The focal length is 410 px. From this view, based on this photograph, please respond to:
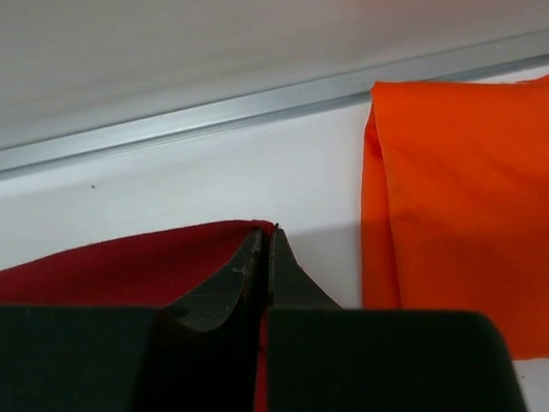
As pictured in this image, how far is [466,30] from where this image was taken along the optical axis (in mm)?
315

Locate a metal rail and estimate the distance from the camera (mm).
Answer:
[203,112], 359 mm

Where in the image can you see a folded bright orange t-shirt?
[482,210]

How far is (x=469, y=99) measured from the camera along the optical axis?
0.267 m

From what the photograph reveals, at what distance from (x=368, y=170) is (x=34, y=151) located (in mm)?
311

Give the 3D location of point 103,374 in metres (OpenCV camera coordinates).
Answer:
(-0.013, 0.013, 0.032)

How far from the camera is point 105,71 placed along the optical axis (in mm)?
314

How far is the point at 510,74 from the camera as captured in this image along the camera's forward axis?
1.026 feet

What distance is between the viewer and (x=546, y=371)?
253 mm

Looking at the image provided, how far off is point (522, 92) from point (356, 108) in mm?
117

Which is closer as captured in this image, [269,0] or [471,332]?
[471,332]

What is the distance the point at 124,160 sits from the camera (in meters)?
0.356

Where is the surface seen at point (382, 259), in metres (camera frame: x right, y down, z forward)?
(0.072, 0.036, 0.274)

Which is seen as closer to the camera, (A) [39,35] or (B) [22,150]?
(A) [39,35]

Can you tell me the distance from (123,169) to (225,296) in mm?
297

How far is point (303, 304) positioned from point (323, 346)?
5.0 centimetres

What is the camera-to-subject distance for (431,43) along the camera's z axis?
0.327 metres

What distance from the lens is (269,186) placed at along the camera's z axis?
322 millimetres

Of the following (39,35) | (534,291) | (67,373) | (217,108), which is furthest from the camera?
(217,108)
